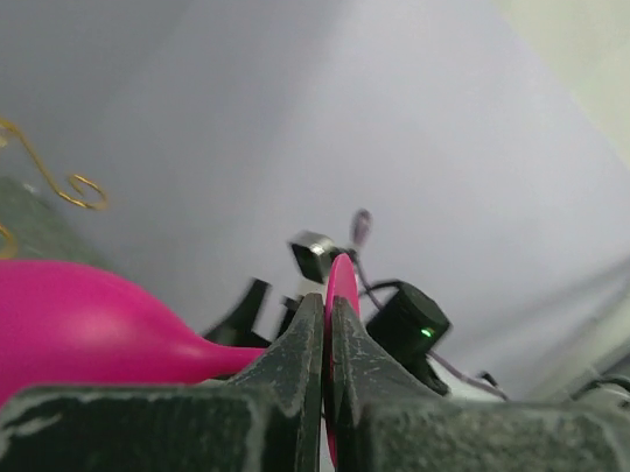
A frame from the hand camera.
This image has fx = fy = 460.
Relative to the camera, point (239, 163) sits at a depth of 89.7 centimeters.
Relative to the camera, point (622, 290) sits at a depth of 88.8 centimeters.
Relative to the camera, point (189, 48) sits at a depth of 87.9 centimeters.
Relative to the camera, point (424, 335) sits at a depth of 42.1 centimeters.
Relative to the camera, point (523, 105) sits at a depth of 83.4 centimeters.
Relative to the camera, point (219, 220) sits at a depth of 91.9 centimeters.
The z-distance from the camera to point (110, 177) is 94.6 centimeters.
